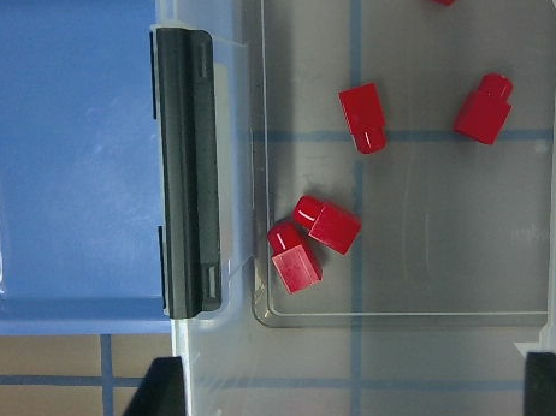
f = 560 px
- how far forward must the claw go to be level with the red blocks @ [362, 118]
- 12.4 in
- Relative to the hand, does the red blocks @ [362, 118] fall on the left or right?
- right
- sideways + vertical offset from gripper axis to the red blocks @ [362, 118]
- 1.2 in to the right / 2.4 in up
